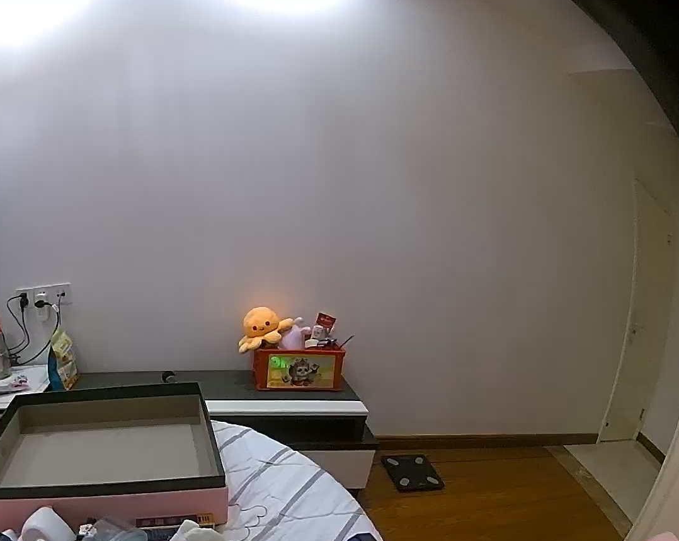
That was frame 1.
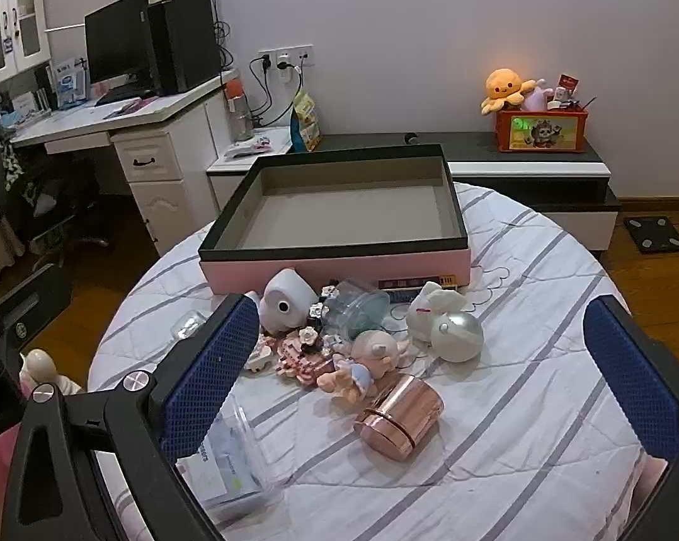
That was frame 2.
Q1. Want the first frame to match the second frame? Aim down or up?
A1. Down

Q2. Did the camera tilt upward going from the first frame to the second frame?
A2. No

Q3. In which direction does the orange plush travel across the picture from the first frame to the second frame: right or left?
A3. Right

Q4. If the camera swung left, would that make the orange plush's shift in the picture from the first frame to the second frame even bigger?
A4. Yes

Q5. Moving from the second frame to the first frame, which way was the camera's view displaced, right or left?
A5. Right

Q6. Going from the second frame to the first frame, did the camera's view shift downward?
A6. No

